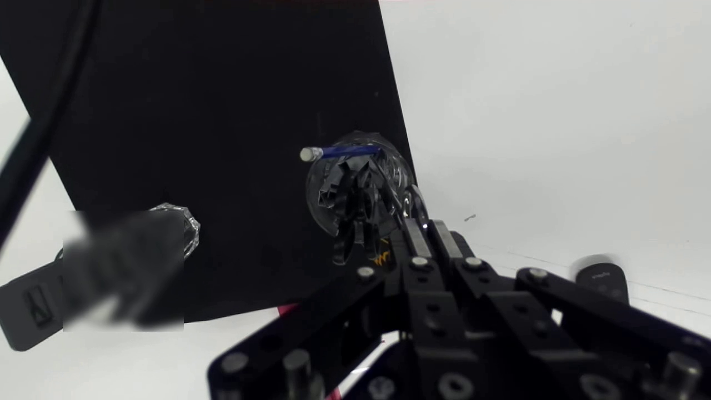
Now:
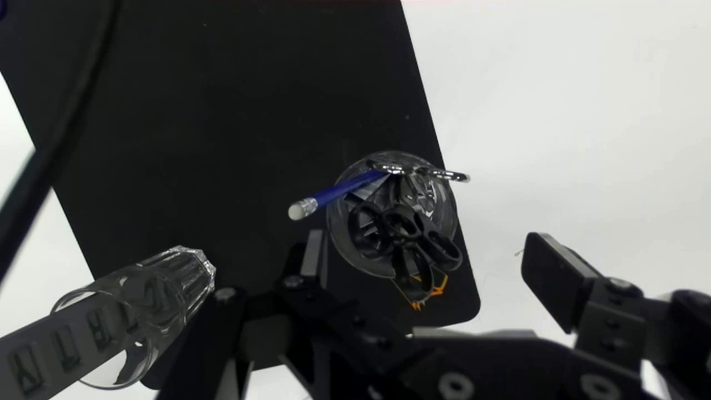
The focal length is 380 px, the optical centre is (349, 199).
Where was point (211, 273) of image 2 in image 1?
[196, 228]
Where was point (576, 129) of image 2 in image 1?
[524, 112]
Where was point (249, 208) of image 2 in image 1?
[231, 171]
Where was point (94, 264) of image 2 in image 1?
[86, 217]
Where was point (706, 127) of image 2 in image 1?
[633, 115]
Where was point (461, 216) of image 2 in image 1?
[421, 185]
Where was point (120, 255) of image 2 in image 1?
[110, 210]
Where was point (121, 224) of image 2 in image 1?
[110, 181]
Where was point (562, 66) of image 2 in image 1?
[515, 54]
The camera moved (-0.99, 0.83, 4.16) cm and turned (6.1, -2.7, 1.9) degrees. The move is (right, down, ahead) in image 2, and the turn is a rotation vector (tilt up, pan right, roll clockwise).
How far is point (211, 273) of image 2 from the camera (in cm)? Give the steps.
Match in image 1: (196, 228)
Lens distortion: small
Without the rotation = (196, 228) rotated by (-6.1, 2.7, -1.9) degrees = (216, 273)
Shift in x = 216 − 211 = 5 px, too small to triangulate
Depth by eye ≈ 37.6 cm
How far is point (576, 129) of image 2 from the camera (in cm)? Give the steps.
Match in image 1: (524, 112)
Lens distortion: small
Without the rotation = (524, 112) rotated by (-6.1, 2.7, -1.9) degrees = (540, 146)
Shift in x = 540 − 576 = -36 px
Pixels from centre = 540 − 349 = 191 px
Depth = (focal length × move right − pixels from centre × move ahead) / shift = (380 × (-0.99) − 191 × 4.16) / (-36) = (-376.2 − 794.56) / (-36) = -1170.76 / (-36) = 32.5 cm
